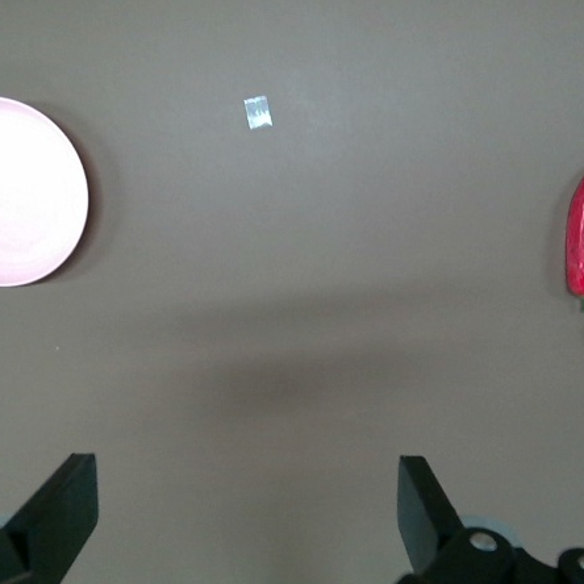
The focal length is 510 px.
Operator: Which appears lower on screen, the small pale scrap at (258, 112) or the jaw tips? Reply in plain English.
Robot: In the camera image, the jaw tips appear lower than the small pale scrap at (258, 112).
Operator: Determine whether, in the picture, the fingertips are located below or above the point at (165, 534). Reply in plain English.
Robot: The fingertips appear above the point at (165, 534) in the picture.
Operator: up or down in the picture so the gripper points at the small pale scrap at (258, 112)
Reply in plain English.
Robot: That's a move up.
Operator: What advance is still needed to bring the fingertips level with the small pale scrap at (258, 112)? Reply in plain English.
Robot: 388 mm in the pointing direction.
